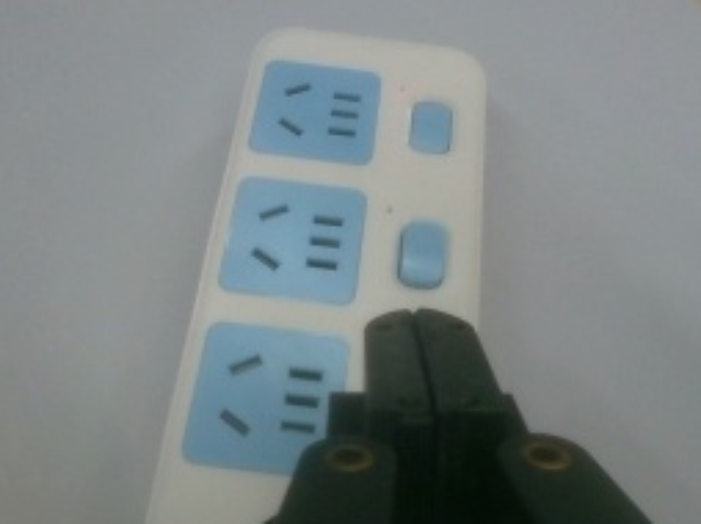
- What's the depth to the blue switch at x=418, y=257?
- 6 in
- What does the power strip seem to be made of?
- It seems to be made of plastic.
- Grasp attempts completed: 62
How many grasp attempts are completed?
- 62 grasp attempts are completed.
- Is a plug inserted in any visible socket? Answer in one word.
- No
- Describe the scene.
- A white power strip with blue socket panels and blue switches lies on a plain greyish surface. A dark gripper reaches in from the bottom and covers part of the strip. The picture is slightly blurry.
